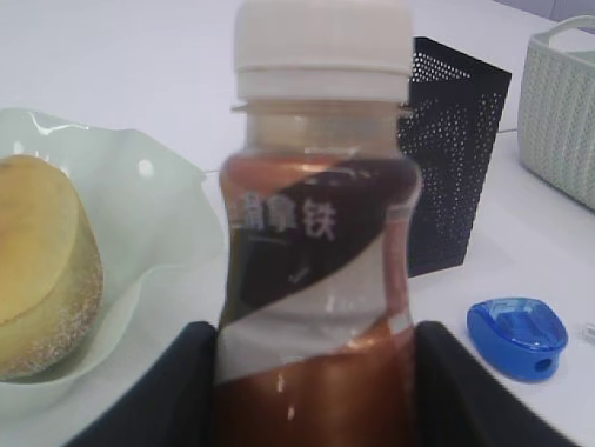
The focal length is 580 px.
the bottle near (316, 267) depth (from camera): 92 mm
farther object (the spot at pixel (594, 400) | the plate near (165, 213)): the plate near (165, 213)
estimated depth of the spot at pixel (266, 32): 91 mm
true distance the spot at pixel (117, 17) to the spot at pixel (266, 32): 711 mm
